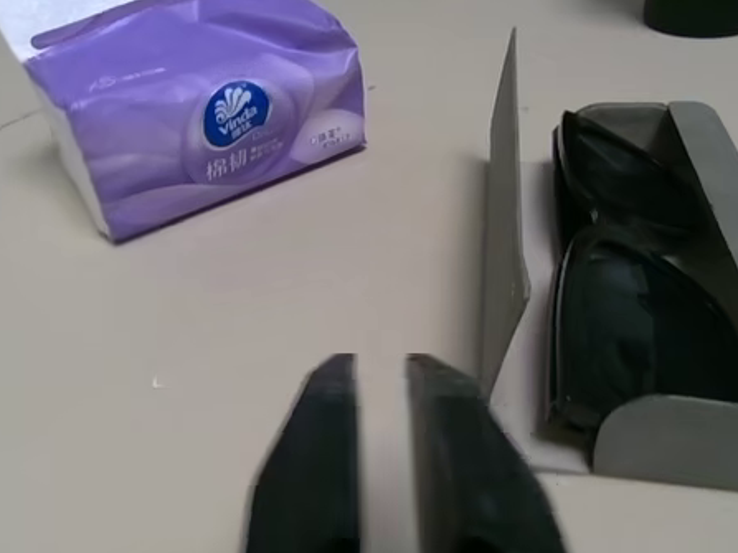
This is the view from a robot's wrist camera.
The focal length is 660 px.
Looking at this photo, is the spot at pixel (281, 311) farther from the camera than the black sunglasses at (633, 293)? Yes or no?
yes
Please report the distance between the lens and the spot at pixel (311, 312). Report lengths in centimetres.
21 centimetres, roughly.
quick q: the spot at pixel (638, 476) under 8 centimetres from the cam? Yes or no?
no
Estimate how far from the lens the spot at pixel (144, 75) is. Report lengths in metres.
It's 0.23 metres away.
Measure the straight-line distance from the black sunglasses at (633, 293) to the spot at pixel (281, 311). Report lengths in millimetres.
Around 106 millimetres, point to point.
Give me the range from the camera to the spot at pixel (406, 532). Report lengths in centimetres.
Its depth is about 15 centimetres.
